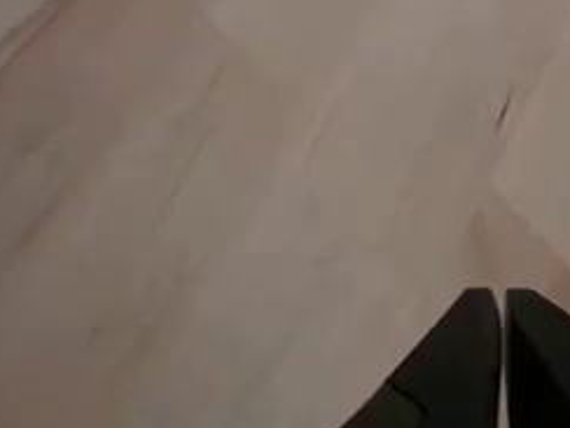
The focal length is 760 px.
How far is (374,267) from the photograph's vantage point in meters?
0.157

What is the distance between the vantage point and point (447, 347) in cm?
8.1

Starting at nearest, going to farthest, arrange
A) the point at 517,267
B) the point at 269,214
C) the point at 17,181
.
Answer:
the point at 17,181 → the point at 269,214 → the point at 517,267

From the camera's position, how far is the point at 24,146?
0.125 m

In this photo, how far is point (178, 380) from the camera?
0.442 feet

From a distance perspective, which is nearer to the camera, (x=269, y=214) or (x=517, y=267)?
(x=269, y=214)

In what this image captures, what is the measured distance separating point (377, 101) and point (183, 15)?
0.145 feet

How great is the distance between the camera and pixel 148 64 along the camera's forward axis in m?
0.136

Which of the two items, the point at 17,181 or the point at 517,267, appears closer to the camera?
the point at 17,181

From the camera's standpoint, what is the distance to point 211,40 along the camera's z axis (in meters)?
0.142

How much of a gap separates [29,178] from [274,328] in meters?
0.049

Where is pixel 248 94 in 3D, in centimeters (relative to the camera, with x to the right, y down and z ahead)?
(-0.6, -2.2, 14.6)

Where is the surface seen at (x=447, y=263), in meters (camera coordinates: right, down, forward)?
(0.037, 0.011, 0.167)

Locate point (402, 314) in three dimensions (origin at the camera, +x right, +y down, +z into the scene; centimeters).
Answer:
(2.5, 2.1, 16.0)

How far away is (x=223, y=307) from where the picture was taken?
0.140m

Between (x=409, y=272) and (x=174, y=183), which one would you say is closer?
(x=174, y=183)

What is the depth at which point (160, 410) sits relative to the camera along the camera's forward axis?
5.22 inches

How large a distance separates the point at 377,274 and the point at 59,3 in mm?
77

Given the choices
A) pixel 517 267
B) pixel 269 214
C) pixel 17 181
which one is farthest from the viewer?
pixel 517 267

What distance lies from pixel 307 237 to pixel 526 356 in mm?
73

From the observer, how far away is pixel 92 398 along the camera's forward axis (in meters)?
0.128

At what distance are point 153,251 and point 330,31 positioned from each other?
2.28 inches

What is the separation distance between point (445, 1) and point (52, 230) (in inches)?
3.98
